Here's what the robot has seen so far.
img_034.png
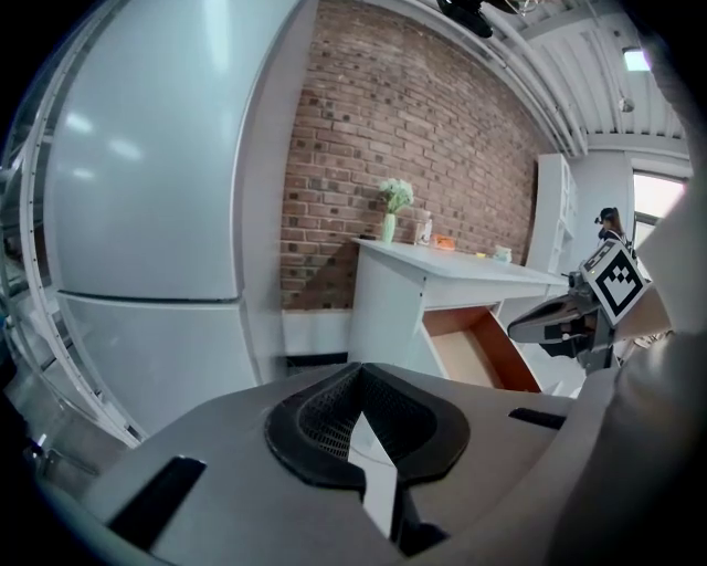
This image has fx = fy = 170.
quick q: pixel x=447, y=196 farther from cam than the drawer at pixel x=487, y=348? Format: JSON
{"answer": true}
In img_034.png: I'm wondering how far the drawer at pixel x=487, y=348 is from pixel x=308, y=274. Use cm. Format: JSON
{"answer_cm": 78.1}
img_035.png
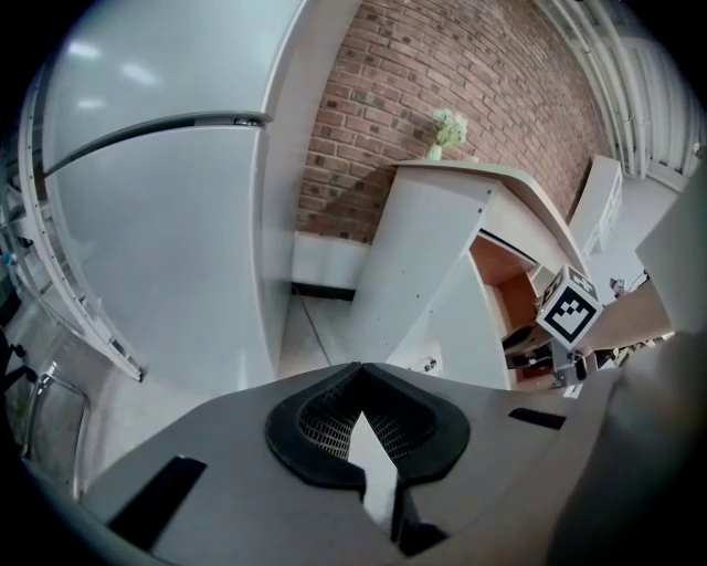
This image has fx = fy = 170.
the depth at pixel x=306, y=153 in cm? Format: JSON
{"answer_cm": 50.9}
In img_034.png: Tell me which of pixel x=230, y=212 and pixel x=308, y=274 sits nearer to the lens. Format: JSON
{"answer": "pixel x=230, y=212"}
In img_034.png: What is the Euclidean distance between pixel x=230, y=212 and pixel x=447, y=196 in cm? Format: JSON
{"answer_cm": 107.6}
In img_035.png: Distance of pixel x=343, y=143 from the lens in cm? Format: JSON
{"answer_cm": 55.3}
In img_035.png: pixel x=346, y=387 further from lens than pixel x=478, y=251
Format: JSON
{"answer": false}
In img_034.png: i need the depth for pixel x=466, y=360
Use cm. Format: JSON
{"answer_cm": 40.0}
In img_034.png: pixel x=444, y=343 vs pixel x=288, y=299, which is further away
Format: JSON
{"answer": "pixel x=288, y=299"}
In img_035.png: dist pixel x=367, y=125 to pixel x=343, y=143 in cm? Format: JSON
{"answer_cm": 12.1}
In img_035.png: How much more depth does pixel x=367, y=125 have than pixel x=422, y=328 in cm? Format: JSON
{"answer_cm": 14.8}
